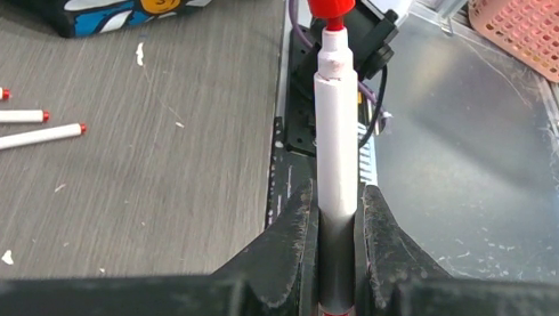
The depth at the spot at pixel <202, 32> is 0.577 m.
The depth at the spot at pixel <374, 268> is 0.082 m.
The depth at the spot at pixel <293, 211> is 0.116 m.
The depth at the spot at pixel <199, 205> is 0.459 m.
The depth at the spot at pixel <35, 215> is 0.400 m.
The depth at the spot at pixel <434, 91> is 0.710 m.
